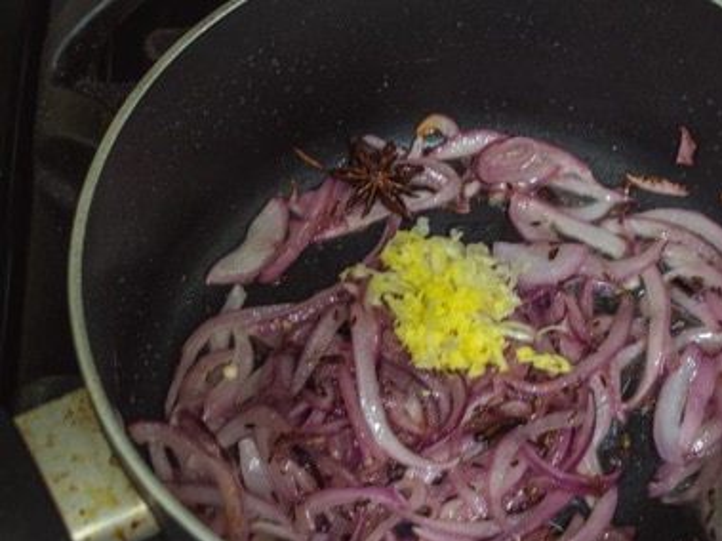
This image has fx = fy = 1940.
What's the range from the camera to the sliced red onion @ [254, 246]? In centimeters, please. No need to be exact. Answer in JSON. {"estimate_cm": 60}
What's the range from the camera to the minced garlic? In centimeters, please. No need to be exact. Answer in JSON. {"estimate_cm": 55}
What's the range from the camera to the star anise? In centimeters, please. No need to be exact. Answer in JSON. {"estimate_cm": 60}
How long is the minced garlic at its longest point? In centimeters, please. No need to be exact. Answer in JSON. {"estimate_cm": 6}
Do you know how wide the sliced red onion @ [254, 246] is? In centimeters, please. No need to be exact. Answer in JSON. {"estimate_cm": 1}
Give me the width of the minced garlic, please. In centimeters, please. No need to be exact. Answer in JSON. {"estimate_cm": 4}
